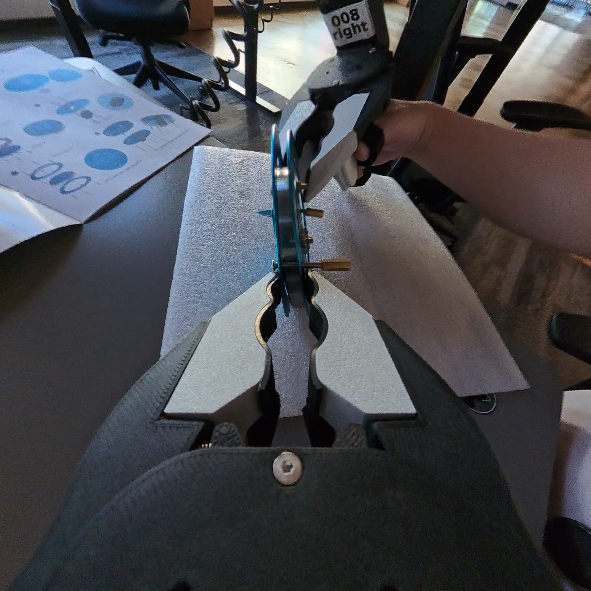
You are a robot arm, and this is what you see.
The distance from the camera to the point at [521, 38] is 37.3 in.
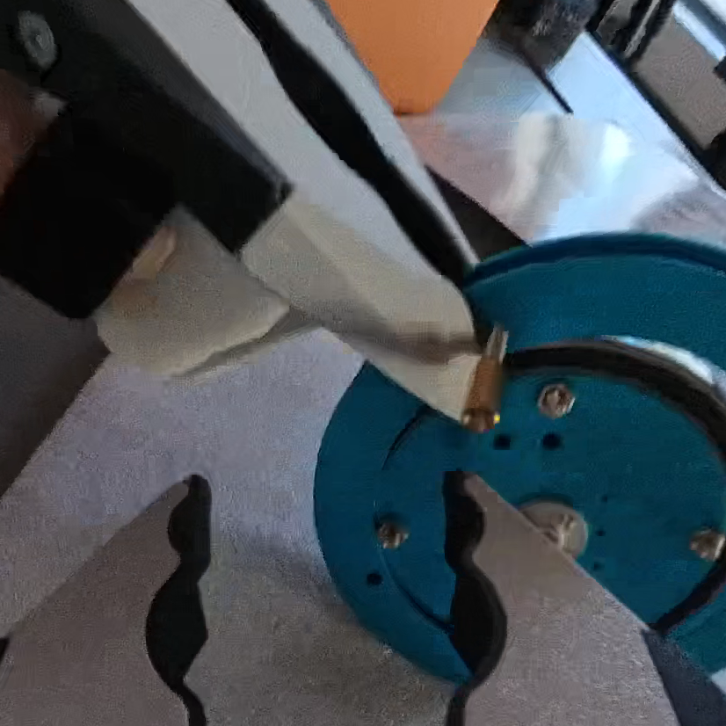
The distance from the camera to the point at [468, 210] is 16.4 in.
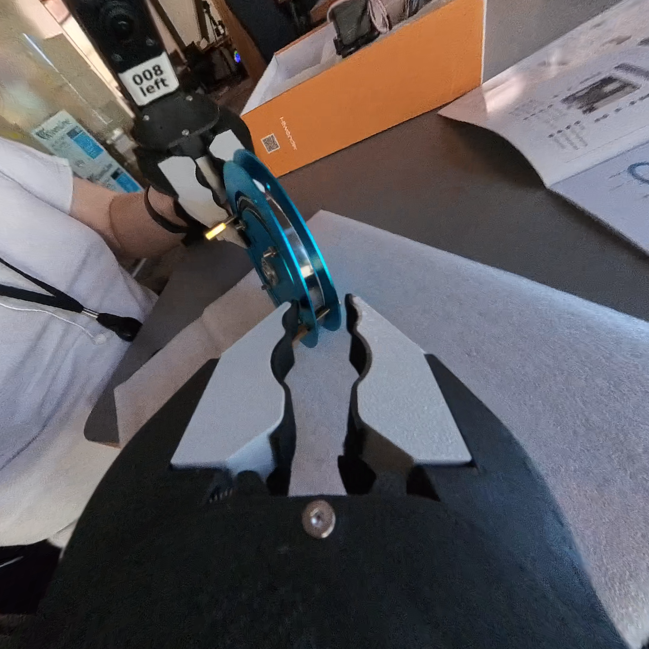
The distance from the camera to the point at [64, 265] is 11.8 in.
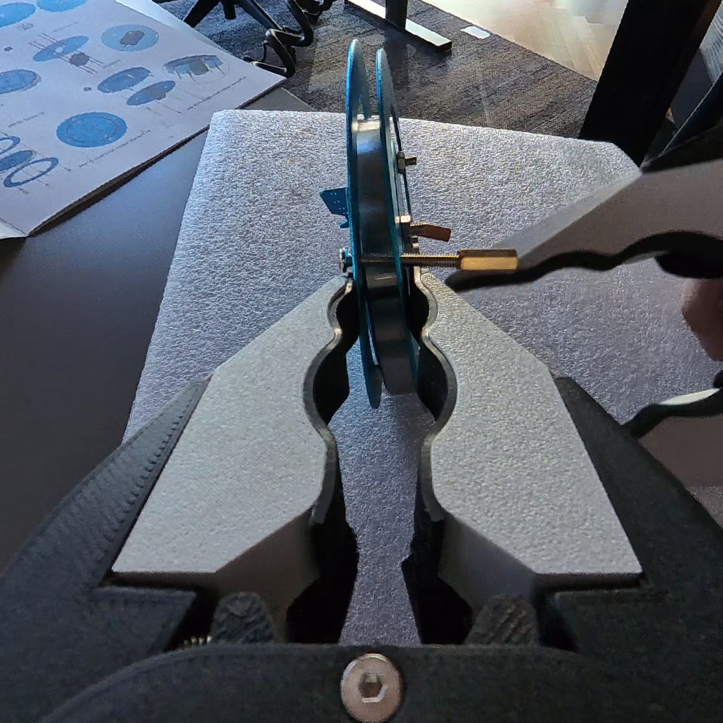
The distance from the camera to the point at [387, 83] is 5.5 in.
